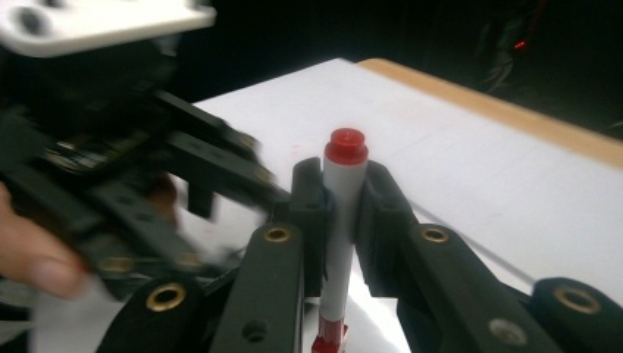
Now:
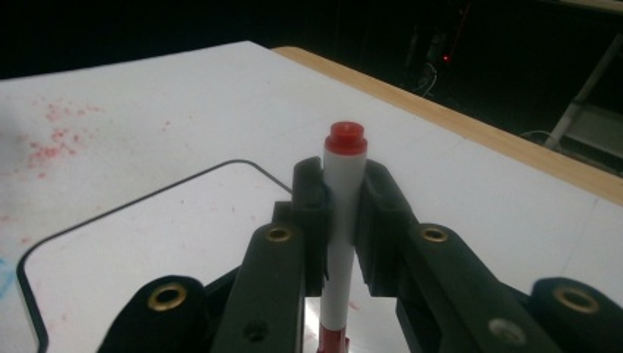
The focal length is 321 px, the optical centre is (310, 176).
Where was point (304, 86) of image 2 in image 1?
[399, 103]
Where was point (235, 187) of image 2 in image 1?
hidden
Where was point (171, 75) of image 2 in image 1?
[280, 100]
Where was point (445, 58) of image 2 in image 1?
[520, 44]
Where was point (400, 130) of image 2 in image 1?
[500, 146]
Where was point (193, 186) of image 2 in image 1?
hidden
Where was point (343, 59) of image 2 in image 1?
[409, 55]
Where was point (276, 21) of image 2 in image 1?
[344, 24]
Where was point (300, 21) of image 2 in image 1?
[366, 21]
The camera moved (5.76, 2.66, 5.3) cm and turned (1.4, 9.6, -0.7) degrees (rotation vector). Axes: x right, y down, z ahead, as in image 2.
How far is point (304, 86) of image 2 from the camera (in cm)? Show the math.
Same point in image 1: (399, 103)
Lens distortion: small
Without the rotation = (399, 103) rotated by (-1.4, -9.6, 0.7) degrees = (344, 114)
Shift in x = 344 - 304 = 40 px
Pixels from centre = 344 - 310 = 34 px
Depth = (focal length · move right - pixels from centre · move ahead) / shift = (321 · 5.76 - 34 · 5.3) / 40 = (1848.96 - 180.2) / 40 = 1668.76 / 40 = 41.7 cm
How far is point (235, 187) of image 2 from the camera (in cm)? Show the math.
Same point in image 1: hidden, so can't triangulate
Estimated depth ≈ 24.2 cm
